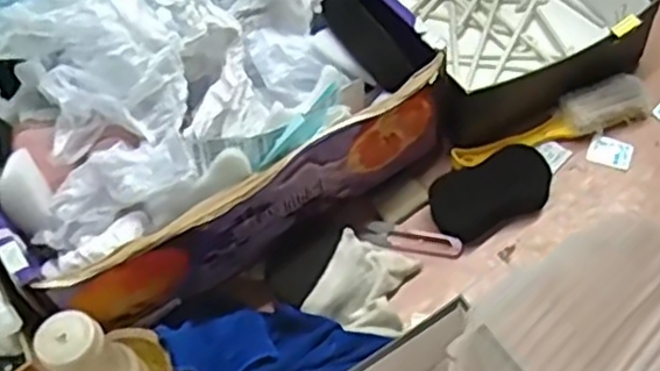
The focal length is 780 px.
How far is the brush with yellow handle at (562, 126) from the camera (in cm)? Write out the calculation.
Opposite edges: (450, 157), (645, 92)
True span ≈ 21.9 cm
Apparent span = √((645 − 450)² + (157 − 92)²) = 206 px
Distance = focal length × true span / apparent span = 780 × 21.9 / 206 = 82.9 cm
